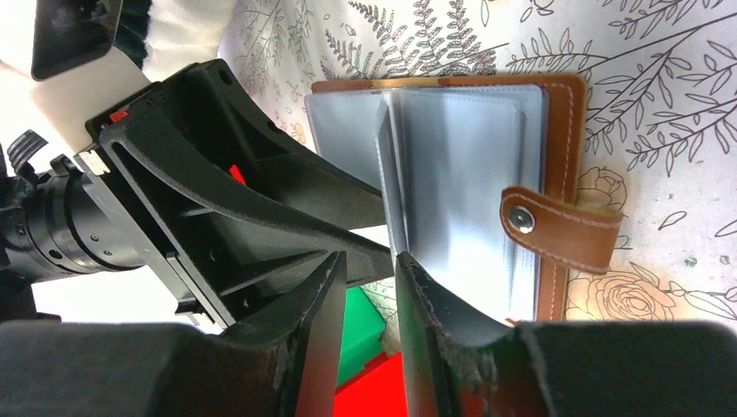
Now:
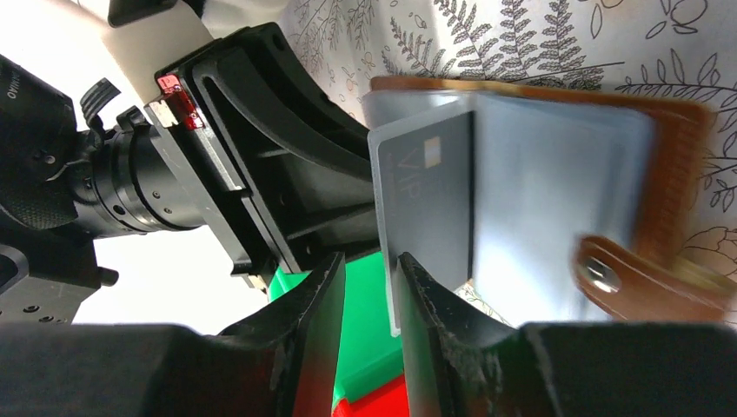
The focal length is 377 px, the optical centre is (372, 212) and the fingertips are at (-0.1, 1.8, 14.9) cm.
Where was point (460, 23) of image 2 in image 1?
[382, 27]
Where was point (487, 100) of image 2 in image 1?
[411, 93]
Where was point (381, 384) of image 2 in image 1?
[358, 370]
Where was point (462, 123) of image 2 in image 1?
[393, 118]
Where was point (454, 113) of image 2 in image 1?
[385, 108]
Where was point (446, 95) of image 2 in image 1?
[377, 92]
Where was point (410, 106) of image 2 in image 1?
[347, 105]
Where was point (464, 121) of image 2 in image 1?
[394, 115]
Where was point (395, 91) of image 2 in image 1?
[334, 92]
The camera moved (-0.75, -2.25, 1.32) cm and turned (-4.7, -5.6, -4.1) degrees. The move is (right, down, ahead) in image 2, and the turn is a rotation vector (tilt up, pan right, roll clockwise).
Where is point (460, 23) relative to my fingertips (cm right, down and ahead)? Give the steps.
Same point in image 1: (382, 27)
Lens distortion: small
Without the rotation = (382, 27) rotated by (4.7, 5.6, 4.1) degrees = (436, -12)
Parallax in y = -12 - 23 = -35 px
Pixels from centre = -12 - 212 = -224 px
Depth = (focal length · move down - pixels from centre · move ahead) / parallax = (377 · (-2.25) - (-224) · 1.32) / (-35) = (-848.25 - (-295.68)) / (-35) = -552.57 / (-35) = 15.8 cm
Right of the camera = (x - centre x) · depth / focal length = (460 - 372) · 15.8 / 377 = 3.7 cm
Down from the camera = (y - centre y) · depth / focal length = (23 - 212) · 15.8 / 377 = -7.9 cm
From the fingertips = (right, down, depth) - fingertips = (3.7, -7.9, 15.8) - (-0.1, 1.8, 14.9) = (3.8, -9.7, 0.9) cm
If I closed now, would that point be between the fingertips? no
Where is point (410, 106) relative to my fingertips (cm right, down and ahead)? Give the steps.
Same point in image 1: (347, 105)
Lens distortion: small
Without the rotation = (347, 105) rotated by (4.7, 5.6, 4.1) degrees = (393, 71)
Parallax in y = 71 - 106 = -35 px
Pixels from centre = 71 - 212 = -141 px
Depth = (focal length · move down - pixels from centre · move ahead) / parallax = (377 · (-2.25) - (-141) · 1.32) / (-35) = (-848.25 - (-186.12)) / (-35) = -662.13 / (-35) = 18.9 cm
Right of the camera = (x - centre x) · depth / focal length = (410 - 372) · 18.9 / 377 = 1.9 cm
Down from the camera = (y - centre y) · depth / focal length = (106 - 212) · 18.9 / 377 = -5.3 cm
From the fingertips = (right, down, depth) - fingertips = (1.9, -5.3, 18.9) - (-0.1, 1.8, 14.9) = (2.0, -7.1, 4.0) cm
If I closed now, would that point be between the fingertips? no
